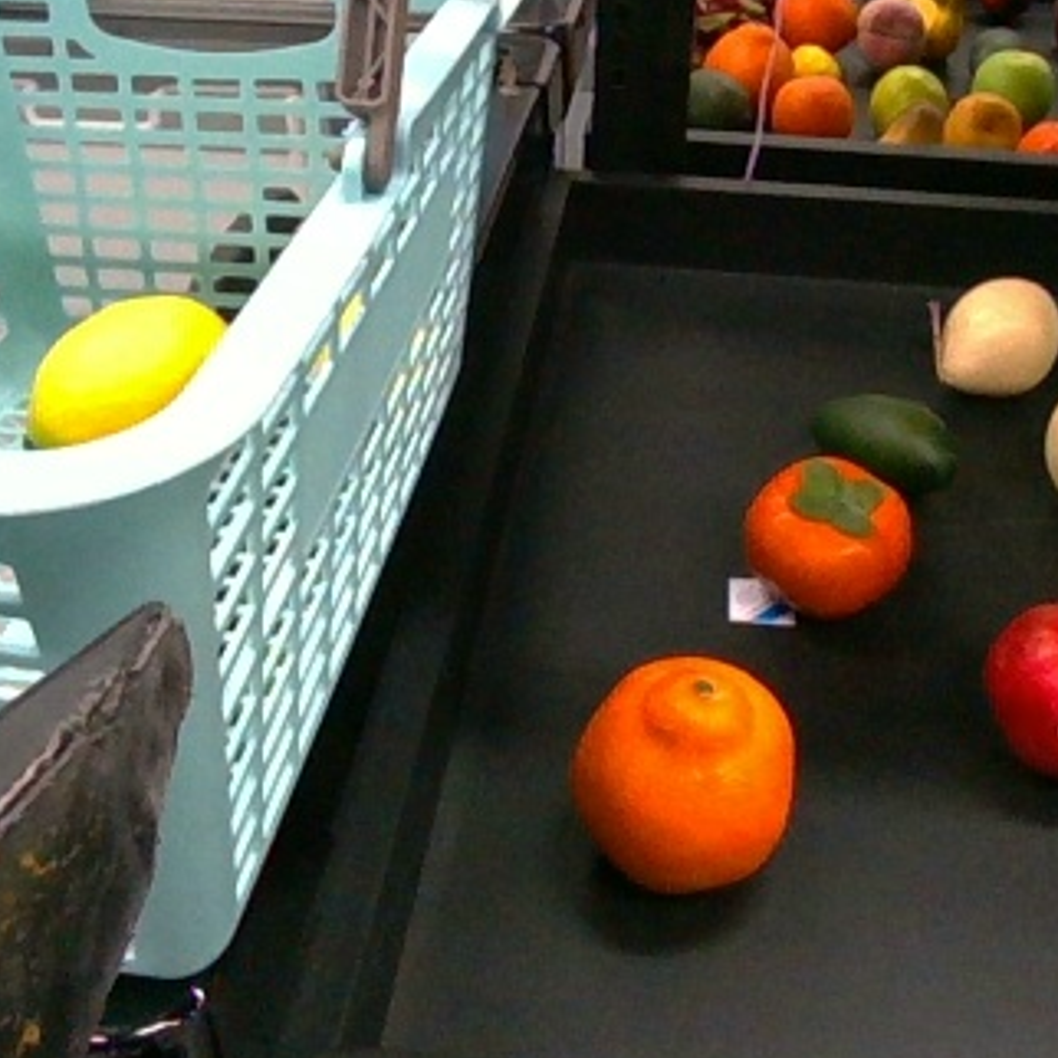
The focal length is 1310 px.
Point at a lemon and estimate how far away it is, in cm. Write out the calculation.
Position in the image: (126, 369)
Opposite edges: (27, 429), (207, 308)
Apparent size = sqrt((207 - 27)**2 + (429 - 308)**2) = 217 px
Physical size ~ 7.8 cm
Distance from the camera = focal length * physical size / apparent size = 1310 * 7.8 / 217 = 47.1 cm
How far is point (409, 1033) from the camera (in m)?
0.48
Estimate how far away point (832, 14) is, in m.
1.47
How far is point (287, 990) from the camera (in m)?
0.41
